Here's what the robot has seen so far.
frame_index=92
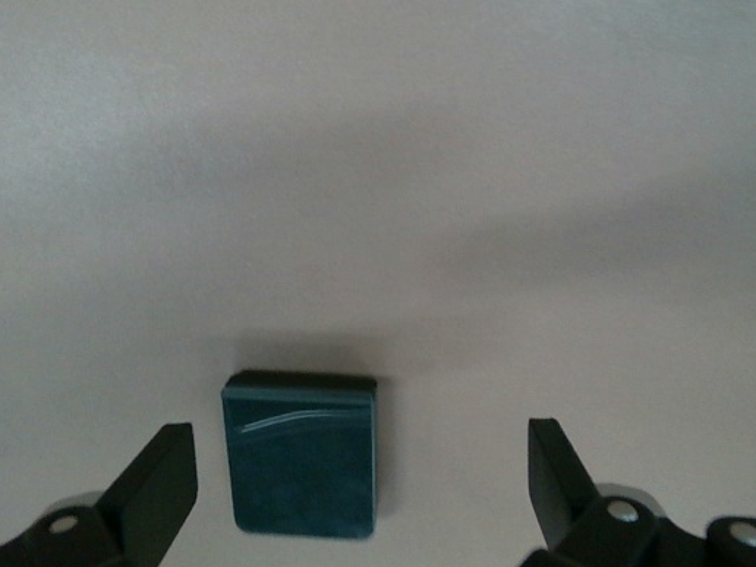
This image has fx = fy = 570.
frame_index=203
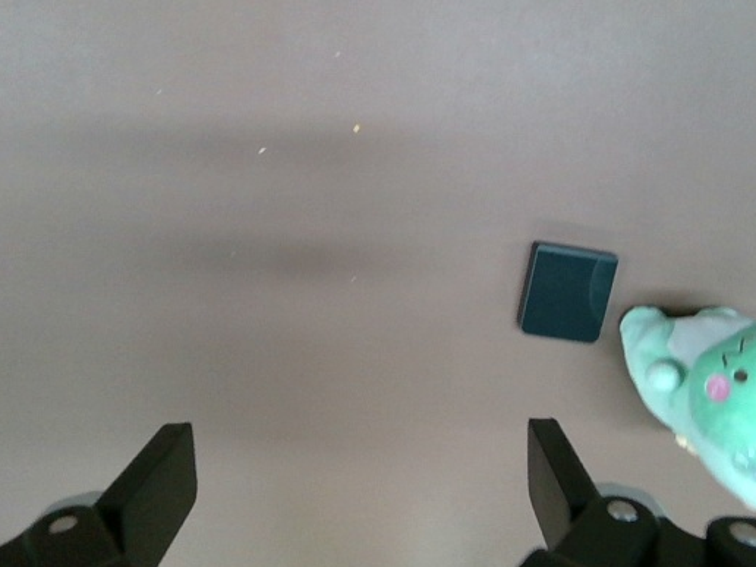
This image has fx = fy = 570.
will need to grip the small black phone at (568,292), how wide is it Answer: 0.077 metres
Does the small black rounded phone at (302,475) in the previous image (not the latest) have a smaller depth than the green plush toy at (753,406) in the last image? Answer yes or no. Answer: yes
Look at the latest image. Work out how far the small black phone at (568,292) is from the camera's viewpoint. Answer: 0.495 metres
